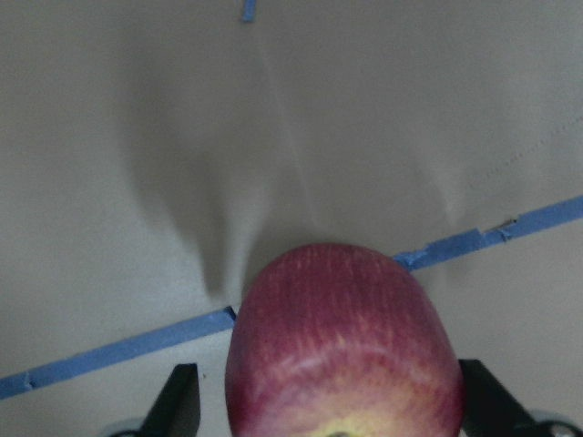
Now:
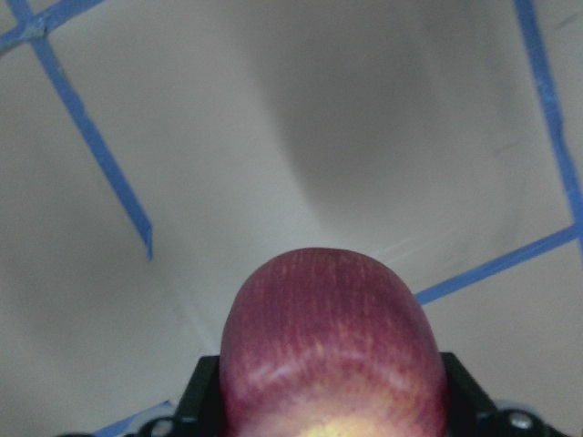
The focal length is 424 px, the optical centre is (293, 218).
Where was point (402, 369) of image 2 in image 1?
moved
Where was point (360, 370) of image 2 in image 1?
moved
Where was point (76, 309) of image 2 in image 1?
[81, 120]
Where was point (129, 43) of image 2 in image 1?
out of view
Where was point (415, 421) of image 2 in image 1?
moved
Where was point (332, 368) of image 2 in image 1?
moved
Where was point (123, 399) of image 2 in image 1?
[148, 305]
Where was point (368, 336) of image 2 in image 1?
moved
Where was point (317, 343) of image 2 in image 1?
moved
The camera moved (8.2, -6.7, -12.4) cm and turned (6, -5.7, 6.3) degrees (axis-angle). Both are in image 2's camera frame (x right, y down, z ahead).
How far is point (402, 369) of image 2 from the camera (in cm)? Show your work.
In image 1: it moved, so can't triangulate
Depth: about 11.9 cm
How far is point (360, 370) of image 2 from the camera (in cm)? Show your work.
In image 1: it moved, so can't triangulate
Depth: about 11.8 cm
